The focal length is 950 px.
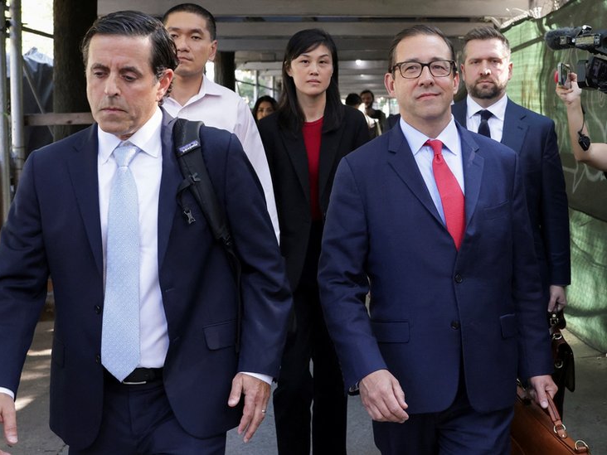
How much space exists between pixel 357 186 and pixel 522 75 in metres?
7.09

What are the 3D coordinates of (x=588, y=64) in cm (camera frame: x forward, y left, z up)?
(374, -111, 64)

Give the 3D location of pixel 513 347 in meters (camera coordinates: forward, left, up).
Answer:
(3.32, -0.73, -0.42)

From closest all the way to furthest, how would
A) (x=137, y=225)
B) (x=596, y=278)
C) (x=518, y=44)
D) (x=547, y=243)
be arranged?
(x=137, y=225)
(x=547, y=243)
(x=596, y=278)
(x=518, y=44)

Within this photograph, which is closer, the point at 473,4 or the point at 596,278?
the point at 596,278

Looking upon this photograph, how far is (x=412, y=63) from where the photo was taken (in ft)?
10.9

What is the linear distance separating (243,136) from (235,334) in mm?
1734

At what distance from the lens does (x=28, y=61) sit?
15.1m

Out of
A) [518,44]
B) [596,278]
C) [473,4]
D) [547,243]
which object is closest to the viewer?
[547,243]

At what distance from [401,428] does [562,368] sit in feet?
4.39

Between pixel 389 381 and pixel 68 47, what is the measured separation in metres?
6.94

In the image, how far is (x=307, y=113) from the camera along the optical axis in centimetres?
487

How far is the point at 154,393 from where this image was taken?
2.80m

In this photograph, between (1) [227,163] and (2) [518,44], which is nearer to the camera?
(1) [227,163]

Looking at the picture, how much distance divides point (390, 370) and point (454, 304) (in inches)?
12.4

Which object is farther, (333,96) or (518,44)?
(518,44)

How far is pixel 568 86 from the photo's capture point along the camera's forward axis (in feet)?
14.2

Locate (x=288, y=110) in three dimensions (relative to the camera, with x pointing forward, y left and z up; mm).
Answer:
(4867, 74, 596)

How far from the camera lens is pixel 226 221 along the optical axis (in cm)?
293

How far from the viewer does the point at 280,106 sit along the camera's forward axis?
4.97 metres

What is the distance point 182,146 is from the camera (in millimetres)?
2881

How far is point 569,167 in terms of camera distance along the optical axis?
7.93 m

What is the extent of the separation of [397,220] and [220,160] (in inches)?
26.7
